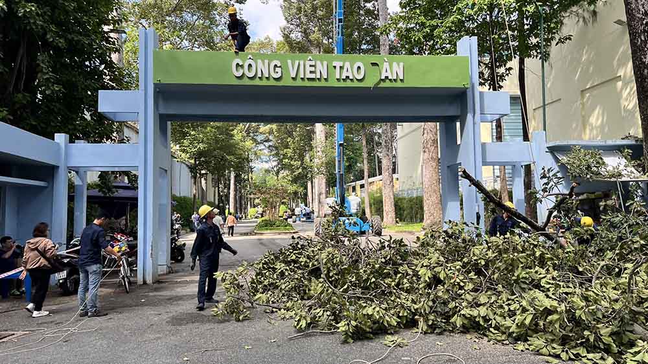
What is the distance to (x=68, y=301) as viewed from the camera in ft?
28.4

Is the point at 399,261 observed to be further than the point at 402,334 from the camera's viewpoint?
Yes

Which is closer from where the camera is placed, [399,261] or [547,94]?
[399,261]

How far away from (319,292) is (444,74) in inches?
257

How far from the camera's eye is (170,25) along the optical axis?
24.5m

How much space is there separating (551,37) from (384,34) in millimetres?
5612

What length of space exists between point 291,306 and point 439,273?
220 cm

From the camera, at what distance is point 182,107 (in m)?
10.7

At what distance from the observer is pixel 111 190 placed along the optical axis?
14.0 m

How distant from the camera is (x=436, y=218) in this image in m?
19.9

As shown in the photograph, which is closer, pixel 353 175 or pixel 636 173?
pixel 636 173

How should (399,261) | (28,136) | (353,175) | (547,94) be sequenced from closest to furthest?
(399,261), (28,136), (547,94), (353,175)

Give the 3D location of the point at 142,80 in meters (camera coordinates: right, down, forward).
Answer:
(-3.85, -2.16, 9.98)

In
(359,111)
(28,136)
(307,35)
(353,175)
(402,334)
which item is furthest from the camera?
(353,175)

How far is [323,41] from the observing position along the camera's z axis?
3148cm

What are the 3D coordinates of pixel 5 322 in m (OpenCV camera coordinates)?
(-4.81, 2.12, 7.09)

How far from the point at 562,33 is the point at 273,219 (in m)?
20.3

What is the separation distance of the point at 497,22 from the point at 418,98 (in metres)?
5.78

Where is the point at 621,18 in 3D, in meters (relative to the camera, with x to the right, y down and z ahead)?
(10.19, -5.60, 16.06)

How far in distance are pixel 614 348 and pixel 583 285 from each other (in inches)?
46.9

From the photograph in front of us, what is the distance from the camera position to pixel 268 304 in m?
7.23

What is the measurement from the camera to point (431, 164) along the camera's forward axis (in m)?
20.1

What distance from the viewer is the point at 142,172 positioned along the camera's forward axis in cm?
1016
